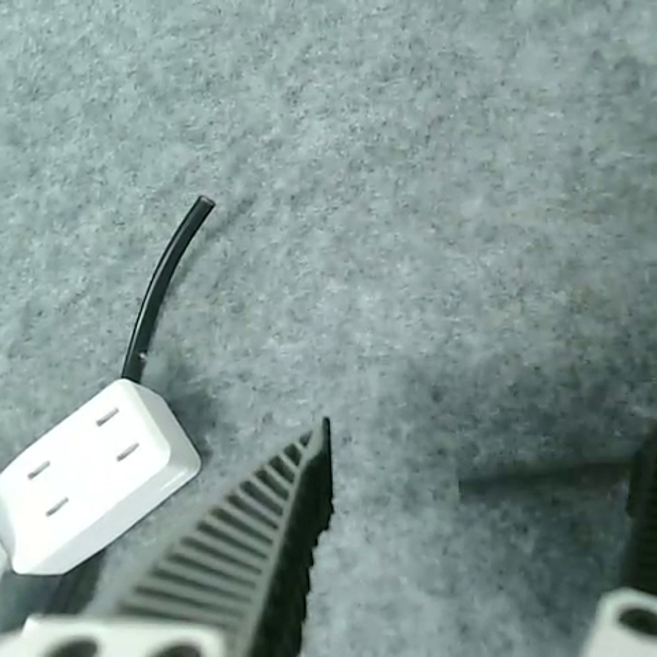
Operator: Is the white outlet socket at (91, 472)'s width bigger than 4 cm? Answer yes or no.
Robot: no
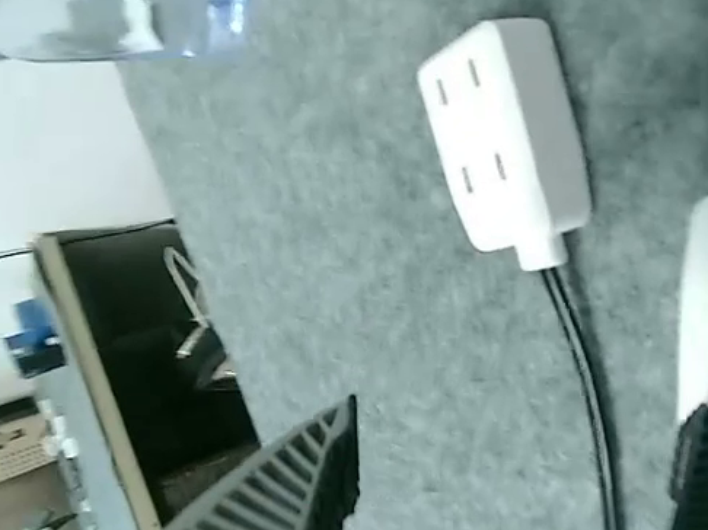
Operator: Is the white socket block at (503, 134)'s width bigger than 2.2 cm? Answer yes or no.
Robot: yes
